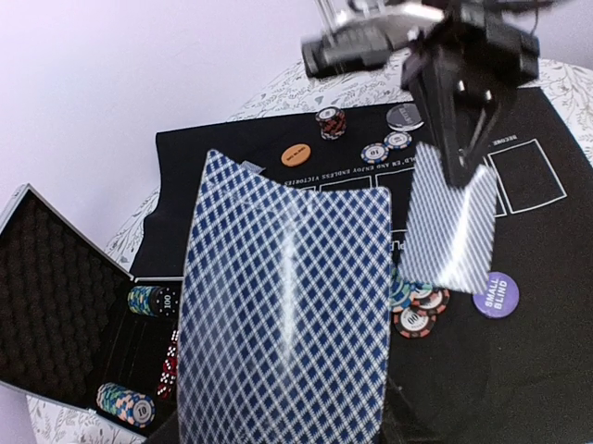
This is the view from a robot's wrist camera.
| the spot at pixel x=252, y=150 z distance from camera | 54 centimeters |
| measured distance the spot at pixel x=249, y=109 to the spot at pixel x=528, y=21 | 63 centimeters |
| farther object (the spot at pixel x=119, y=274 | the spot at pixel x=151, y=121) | the spot at pixel x=151, y=121 |
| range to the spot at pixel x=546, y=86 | 38 centimeters |
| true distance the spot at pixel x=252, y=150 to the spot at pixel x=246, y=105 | 20 centimeters |
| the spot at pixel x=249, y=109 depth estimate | 66 centimeters |
